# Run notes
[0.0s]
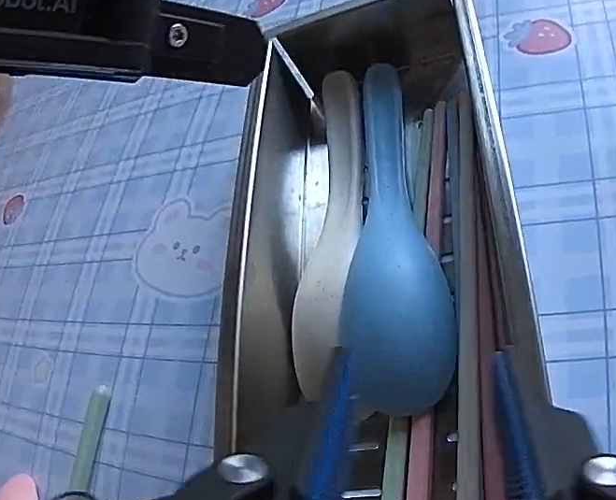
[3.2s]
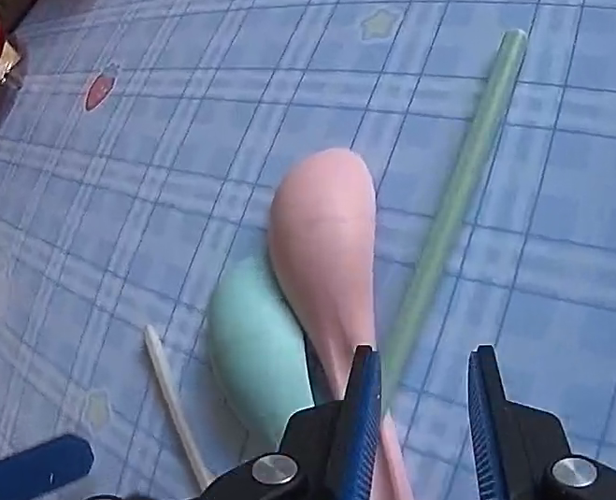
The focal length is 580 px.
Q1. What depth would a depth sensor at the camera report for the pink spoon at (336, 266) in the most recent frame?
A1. 6.4 in.

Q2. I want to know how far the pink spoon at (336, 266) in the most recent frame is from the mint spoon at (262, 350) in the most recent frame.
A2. 1.3 in.

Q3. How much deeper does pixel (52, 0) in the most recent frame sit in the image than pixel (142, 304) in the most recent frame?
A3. 7.3 in.

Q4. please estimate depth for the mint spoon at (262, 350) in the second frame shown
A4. 6.5 in.

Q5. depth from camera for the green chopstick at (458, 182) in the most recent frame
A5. 6.6 in.

